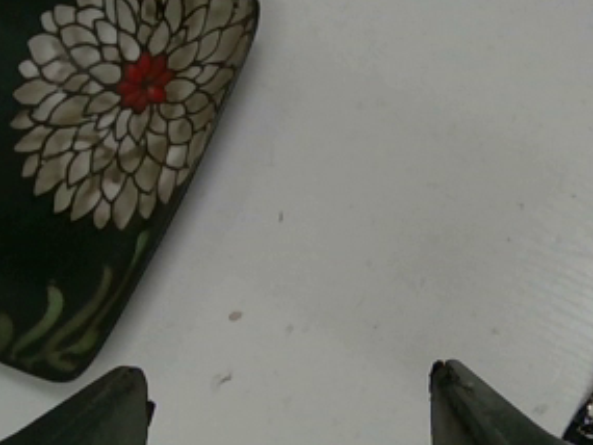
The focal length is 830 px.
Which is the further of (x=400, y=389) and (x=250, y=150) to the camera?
(x=250, y=150)

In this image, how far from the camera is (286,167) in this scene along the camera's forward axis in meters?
0.364

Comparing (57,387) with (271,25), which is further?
(271,25)

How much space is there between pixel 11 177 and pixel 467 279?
0.703 ft

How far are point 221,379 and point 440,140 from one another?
136 millimetres

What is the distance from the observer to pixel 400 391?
0.320m

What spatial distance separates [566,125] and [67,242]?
0.723ft

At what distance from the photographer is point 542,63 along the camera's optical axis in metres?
0.349

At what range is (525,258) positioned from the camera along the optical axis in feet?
1.066

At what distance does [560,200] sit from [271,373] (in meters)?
0.136

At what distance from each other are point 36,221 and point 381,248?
158 millimetres

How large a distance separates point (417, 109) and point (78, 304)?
0.168m

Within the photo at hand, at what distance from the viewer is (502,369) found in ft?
1.028

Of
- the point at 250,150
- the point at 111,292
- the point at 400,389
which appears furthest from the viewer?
the point at 250,150

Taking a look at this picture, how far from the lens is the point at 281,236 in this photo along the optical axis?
35.4cm

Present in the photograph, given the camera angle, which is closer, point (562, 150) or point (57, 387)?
point (562, 150)

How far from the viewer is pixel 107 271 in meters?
0.354

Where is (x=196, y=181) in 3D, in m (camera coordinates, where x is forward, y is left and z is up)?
(0.372, 0.045, 0.018)

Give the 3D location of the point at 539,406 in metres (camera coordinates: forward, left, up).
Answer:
(0.305, -0.092, -0.070)

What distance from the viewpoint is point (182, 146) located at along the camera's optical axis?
14.19 inches

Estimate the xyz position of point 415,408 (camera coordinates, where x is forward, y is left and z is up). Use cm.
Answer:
(31.7, -4.6, -7.3)

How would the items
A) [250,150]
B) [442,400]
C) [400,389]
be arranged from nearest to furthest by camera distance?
[442,400] → [400,389] → [250,150]

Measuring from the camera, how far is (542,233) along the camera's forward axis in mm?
326
